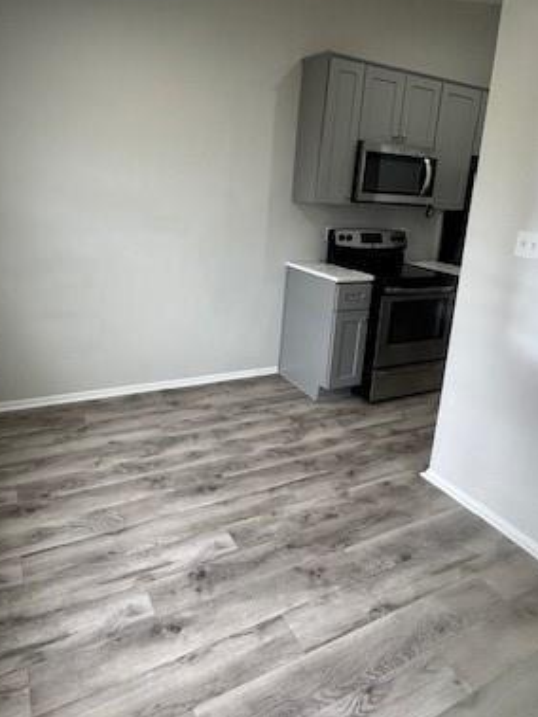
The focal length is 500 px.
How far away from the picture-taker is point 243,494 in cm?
253

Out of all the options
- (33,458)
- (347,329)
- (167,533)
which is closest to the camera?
(167,533)

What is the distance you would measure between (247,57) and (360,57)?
0.84 meters

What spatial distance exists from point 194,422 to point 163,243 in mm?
1133

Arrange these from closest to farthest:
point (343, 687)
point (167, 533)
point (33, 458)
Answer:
1. point (343, 687)
2. point (167, 533)
3. point (33, 458)

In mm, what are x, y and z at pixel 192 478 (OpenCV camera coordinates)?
(-385, 564, 2603)

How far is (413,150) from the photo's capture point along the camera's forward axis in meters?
3.34

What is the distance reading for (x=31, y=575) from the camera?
198 cm

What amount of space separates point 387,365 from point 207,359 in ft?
4.05

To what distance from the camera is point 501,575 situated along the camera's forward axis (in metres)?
2.20

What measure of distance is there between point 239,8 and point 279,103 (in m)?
0.63

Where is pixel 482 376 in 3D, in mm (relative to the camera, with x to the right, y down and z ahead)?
(959, 57, 2383)

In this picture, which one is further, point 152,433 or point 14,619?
point 152,433

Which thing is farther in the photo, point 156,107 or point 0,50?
point 156,107

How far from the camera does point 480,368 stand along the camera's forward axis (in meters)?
2.38

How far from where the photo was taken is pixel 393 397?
361 cm

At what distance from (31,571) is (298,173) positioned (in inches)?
106

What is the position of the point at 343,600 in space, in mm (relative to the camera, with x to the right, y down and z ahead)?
(262, 842, 2012)

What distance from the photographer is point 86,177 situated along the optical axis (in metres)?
2.79

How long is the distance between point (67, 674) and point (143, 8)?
10.1 feet

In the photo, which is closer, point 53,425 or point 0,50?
point 0,50

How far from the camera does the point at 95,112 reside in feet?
8.79

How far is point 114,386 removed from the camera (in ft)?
11.0
